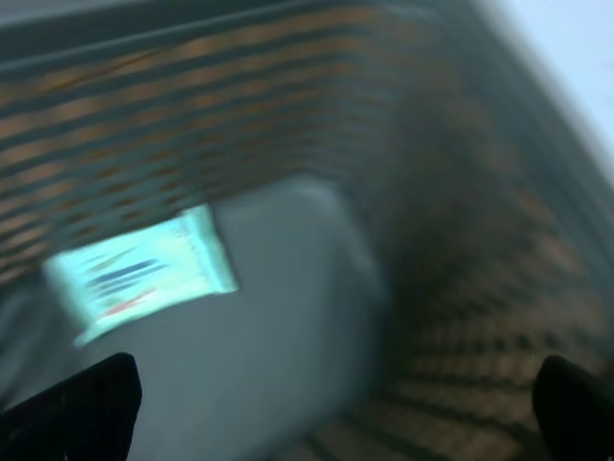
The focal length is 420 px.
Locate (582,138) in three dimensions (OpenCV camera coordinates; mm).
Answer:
(150, -50, 216)

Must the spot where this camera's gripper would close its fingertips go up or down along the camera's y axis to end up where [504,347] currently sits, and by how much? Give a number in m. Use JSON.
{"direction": "down", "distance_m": 0.048}

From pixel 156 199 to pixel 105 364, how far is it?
0.923 feet

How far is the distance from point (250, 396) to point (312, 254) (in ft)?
0.473

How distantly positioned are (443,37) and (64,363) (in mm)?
382

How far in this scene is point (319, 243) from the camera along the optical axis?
16.78 inches

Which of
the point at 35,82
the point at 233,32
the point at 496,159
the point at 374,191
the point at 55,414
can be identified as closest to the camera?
the point at 55,414

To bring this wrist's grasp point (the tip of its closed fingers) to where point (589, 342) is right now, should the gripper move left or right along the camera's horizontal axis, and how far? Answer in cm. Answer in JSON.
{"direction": "right", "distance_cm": 15.2}

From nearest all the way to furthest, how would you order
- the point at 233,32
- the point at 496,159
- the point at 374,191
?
the point at 233,32
the point at 496,159
the point at 374,191

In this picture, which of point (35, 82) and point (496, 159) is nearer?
point (35, 82)

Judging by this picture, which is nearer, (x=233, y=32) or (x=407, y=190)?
(x=233, y=32)

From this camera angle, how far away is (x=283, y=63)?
10.93 inches

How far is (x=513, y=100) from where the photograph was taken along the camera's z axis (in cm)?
23.8

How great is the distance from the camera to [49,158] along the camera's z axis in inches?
10.27

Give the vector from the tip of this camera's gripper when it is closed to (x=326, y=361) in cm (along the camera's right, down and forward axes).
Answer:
(1.3, 8.8, 29.0)

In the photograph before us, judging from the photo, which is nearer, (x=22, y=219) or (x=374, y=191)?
(x=22, y=219)

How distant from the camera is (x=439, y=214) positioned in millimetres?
326

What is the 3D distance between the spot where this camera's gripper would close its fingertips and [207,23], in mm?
204

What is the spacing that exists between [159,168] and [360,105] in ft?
0.546

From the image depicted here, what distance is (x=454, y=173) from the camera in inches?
11.62

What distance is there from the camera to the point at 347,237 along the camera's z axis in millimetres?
433

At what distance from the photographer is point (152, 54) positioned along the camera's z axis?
227 mm

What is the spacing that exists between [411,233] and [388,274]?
68mm

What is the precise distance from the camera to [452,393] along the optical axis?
0.302 meters

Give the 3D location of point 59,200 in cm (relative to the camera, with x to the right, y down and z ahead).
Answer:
(-17.3, -2.1, 30.1)

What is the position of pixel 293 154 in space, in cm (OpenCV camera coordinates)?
(-1.2, -7.1, 39.2)

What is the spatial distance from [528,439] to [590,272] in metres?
0.097
